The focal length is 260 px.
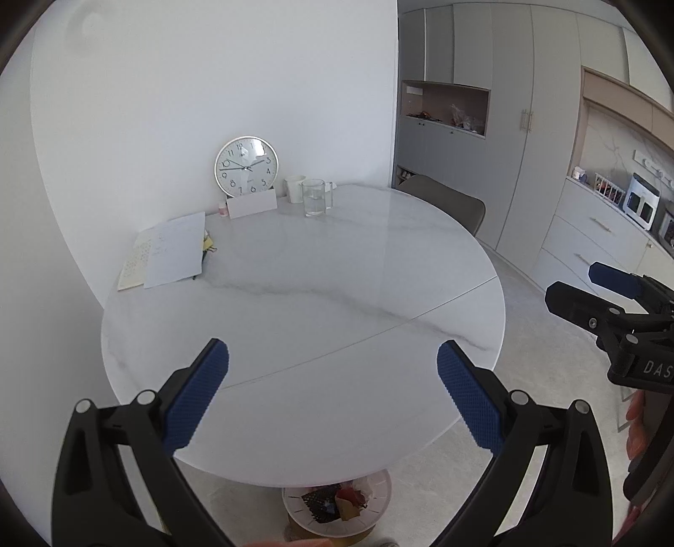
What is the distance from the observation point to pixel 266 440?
0.35 m

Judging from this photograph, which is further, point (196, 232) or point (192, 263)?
point (196, 232)

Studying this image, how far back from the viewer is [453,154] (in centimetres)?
211.7

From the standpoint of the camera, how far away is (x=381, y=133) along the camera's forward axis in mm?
1123

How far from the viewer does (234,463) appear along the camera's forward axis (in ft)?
1.03

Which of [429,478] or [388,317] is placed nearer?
[388,317]

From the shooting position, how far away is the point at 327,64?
0.82 meters

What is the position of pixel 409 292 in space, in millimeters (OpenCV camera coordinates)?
(191, 45, 622)

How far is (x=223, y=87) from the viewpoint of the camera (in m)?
0.72

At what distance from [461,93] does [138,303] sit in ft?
9.55

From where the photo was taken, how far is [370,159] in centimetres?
118.2

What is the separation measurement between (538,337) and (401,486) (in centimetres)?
131.3

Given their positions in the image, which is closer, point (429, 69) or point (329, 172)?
point (329, 172)

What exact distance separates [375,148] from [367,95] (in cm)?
27.3

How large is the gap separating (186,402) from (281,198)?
3.532ft

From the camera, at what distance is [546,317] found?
1448mm

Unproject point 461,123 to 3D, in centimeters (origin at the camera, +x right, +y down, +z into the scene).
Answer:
(129.1, -150.6, 203.9)

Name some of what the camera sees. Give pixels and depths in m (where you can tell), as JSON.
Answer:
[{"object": "glass mug", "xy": [315, 197]}, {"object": "wall clock", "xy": [247, 172], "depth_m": 0.927}, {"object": "trash", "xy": [337, 503]}, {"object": "round marble table", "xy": [303, 294], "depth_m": 0.620}, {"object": "white cup", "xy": [294, 188], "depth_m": 0.987}, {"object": "white bin", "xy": [379, 488], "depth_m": 0.485}]
